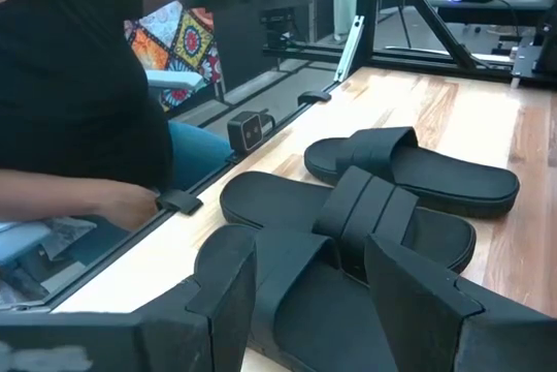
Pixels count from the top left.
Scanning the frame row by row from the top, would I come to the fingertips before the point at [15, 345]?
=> Yes.
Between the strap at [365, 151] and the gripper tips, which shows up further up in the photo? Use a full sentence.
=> The strap at [365, 151] is further up in the photo.
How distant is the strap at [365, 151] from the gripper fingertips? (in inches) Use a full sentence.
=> From the fingertips, the distance to the strap at [365, 151] comes to 11.4 inches.
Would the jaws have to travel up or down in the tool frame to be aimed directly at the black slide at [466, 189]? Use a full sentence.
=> For pointing at the black slide at [466, 189], the required vertical shift in the gripper's frame is down.
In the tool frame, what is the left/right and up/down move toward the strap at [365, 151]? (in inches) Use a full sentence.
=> To line the gripper up with the strap at [365, 151] in its own frame, it should move 3.3 inches to the right and 1.5 inches down.
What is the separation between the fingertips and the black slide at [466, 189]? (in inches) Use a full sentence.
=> The distance from the fingertips to the black slide at [466, 189] is 12.1 inches.
